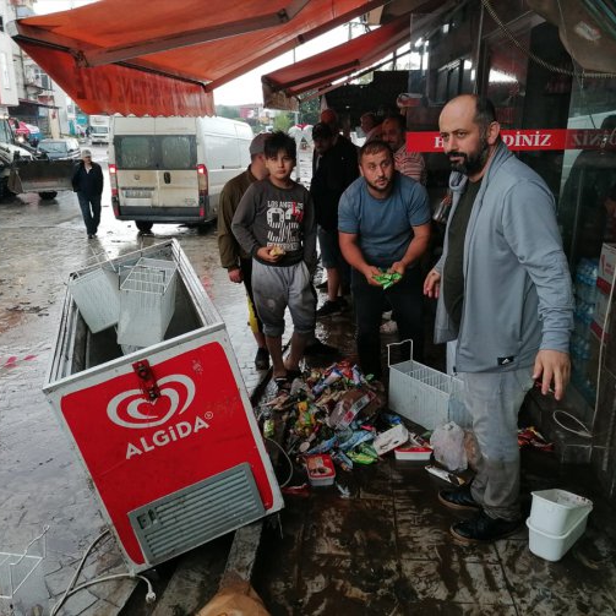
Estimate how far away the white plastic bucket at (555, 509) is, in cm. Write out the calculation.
Opposite edges: (530, 509), (591, 509)
Real size ≈ 28.3 cm
Size in pixels = 591 − 530 = 61 px
Focal length ≈ 550 px
Distance from the camera = focal length × real size / size in pixels = 550 × 28.3 / 61 = 255.2 cm
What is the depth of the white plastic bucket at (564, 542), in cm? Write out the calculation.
Opposite edges: (528, 542), (585, 530)
Real size ≈ 27.2 cm
Size in pixels = √((585 − 528)² + (542 − 530)²) = 58 px
Distance from the camera = focal length × real size / size in pixels = 550 × 27.2 / 58 = 257.9 cm
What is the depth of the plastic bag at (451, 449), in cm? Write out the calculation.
Opposite edges: (450, 422), (450, 471)
Real size ≈ 29.8 cm
Size in pixels = 471 − 422 = 49 px
Distance from the camera = focal length × real size / size in pixels = 550 × 29.8 / 49 = 334.5 cm
